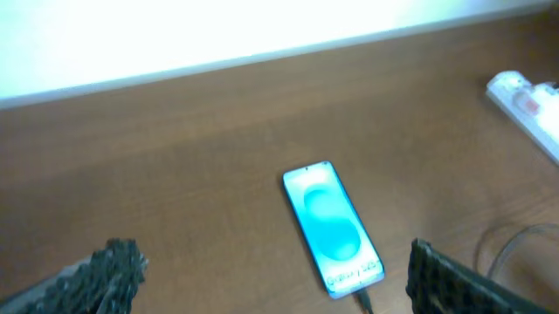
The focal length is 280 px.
The gripper's remaining advance to be level with the phone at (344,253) is 0.183 meters.
For alignment with the phone, the direction of travel is right.
